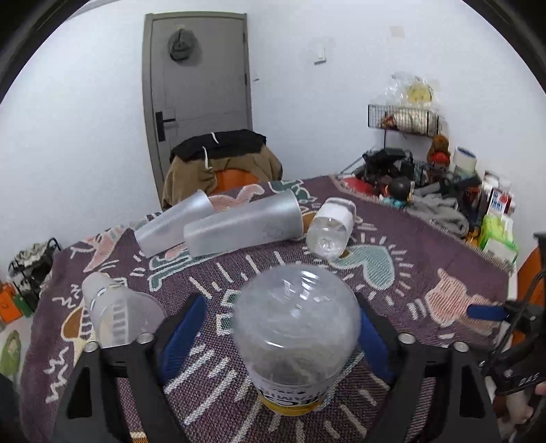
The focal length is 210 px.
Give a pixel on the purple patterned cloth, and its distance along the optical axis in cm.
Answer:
(427,269), 26.0 cm

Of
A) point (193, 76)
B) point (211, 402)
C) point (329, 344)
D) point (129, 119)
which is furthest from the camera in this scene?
point (193, 76)

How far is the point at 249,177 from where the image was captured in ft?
3.425

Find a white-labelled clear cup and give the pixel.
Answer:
(329, 226)

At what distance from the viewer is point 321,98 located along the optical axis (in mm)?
1010

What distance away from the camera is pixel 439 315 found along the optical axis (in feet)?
0.605

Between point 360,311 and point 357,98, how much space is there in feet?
3.397

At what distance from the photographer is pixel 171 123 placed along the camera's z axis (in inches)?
52.52

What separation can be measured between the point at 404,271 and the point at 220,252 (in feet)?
0.965

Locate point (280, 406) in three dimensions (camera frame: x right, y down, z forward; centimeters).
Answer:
(0.5, 12.4, 10.2)

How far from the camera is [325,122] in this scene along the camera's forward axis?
1.053 meters

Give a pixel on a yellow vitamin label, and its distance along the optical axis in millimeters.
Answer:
(293, 395), 83 millimeters

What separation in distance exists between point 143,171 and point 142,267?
1.366 m

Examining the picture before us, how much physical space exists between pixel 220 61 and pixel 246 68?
242mm

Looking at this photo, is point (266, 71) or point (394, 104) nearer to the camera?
point (394, 104)

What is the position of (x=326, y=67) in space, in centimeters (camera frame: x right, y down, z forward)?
(28.1, -83.3, 88.8)

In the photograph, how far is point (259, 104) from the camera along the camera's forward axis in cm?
152.3

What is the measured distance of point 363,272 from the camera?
0.913 ft

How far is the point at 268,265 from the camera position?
0.307 meters
